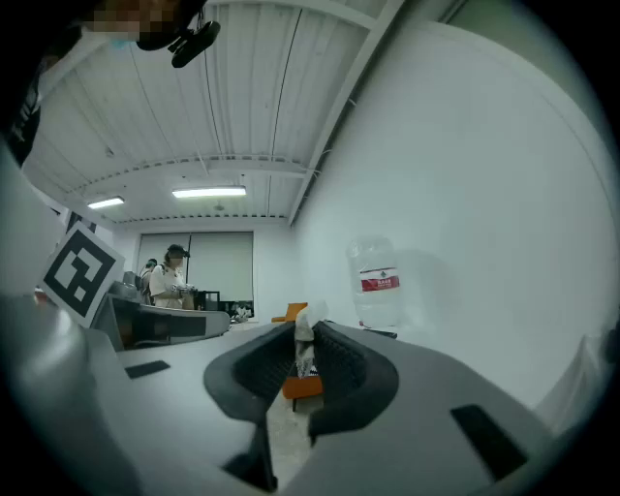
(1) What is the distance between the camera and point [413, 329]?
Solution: 0.64 m
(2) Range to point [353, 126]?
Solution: 1.15 m
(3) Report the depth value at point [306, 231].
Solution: 2.74 m
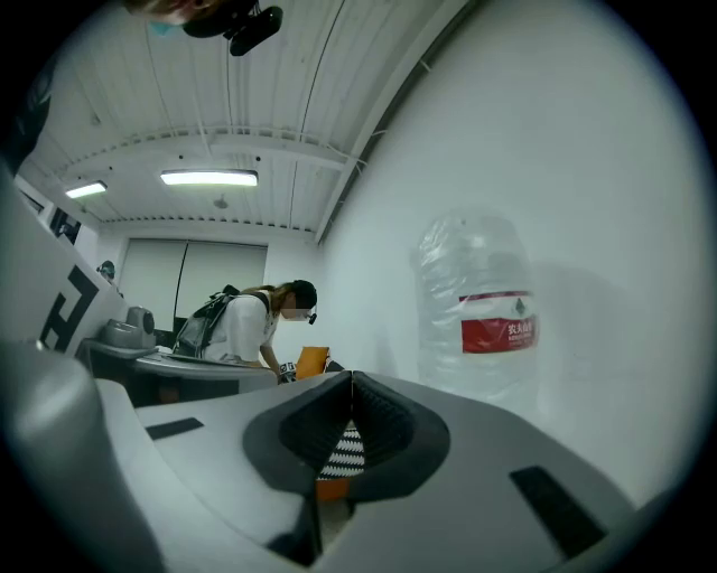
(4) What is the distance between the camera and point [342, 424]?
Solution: 0.09 m
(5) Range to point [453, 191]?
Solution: 0.61 m
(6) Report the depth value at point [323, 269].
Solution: 3.00 m
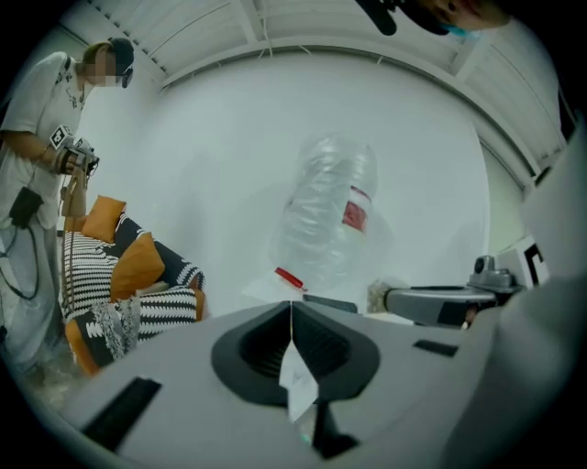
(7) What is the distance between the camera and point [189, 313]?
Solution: 0.51 m
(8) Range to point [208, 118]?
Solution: 0.83 m
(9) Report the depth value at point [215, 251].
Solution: 0.69 m
